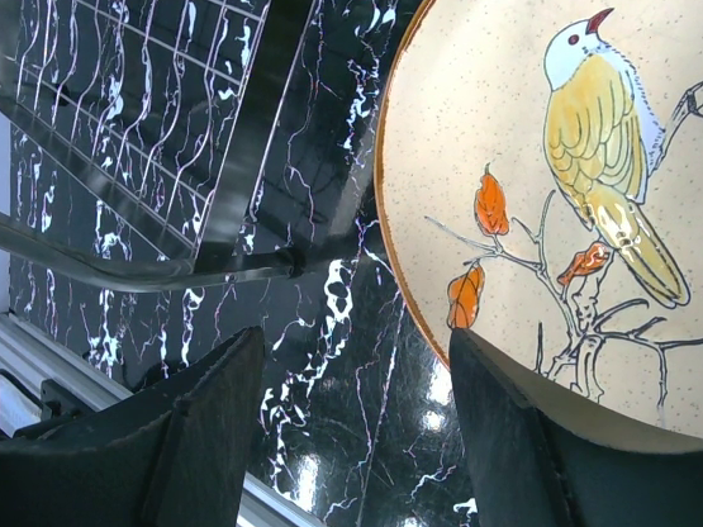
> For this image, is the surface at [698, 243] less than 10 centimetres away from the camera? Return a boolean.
False
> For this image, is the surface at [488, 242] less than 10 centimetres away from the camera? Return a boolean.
False
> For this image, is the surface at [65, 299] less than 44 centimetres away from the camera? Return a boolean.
False
